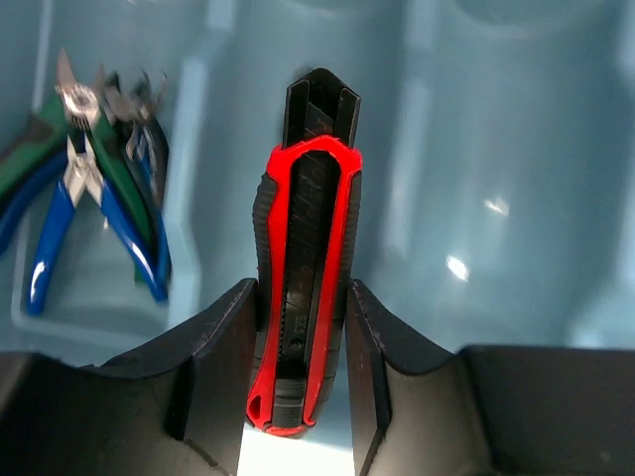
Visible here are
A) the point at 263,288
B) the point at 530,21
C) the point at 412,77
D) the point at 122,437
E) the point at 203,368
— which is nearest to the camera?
the point at 122,437

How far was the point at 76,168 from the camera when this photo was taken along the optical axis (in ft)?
0.815

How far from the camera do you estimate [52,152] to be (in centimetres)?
23.8

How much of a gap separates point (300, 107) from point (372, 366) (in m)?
0.081

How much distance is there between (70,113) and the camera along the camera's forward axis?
23.9 centimetres

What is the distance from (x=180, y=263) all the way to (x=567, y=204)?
0.241 meters

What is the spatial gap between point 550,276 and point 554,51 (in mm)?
140

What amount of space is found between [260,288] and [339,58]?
0.647 feet

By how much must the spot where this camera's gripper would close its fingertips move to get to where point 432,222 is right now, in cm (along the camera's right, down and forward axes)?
(8.3, -3.1, 10.3)

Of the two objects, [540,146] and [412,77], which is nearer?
[412,77]

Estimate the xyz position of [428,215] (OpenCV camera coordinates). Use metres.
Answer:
(0.075, -0.018, 0.253)

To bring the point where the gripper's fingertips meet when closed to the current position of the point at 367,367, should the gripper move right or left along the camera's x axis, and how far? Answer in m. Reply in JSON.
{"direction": "right", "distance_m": 0.017}

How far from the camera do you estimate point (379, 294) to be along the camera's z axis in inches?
8.59

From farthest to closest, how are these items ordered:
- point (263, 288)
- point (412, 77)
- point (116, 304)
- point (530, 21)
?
point (116, 304), point (530, 21), point (412, 77), point (263, 288)

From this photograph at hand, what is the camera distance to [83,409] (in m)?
0.043

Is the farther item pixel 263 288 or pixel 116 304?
pixel 116 304

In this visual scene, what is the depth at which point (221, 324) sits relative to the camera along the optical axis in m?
0.097

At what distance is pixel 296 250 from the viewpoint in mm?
133

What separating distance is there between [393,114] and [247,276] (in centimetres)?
14.2

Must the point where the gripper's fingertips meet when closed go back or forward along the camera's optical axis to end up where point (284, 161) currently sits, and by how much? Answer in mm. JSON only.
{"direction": "back", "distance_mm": 27}

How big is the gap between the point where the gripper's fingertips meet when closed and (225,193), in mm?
120

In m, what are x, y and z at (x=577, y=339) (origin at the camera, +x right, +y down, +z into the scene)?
(0.148, 0.054, 0.215)

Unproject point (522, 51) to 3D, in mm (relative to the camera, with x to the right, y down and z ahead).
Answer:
(135, -125, 248)

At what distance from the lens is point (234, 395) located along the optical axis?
10.7 cm

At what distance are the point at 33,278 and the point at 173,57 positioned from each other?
0.182m

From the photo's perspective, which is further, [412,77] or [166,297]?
[166,297]

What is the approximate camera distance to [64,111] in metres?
0.240
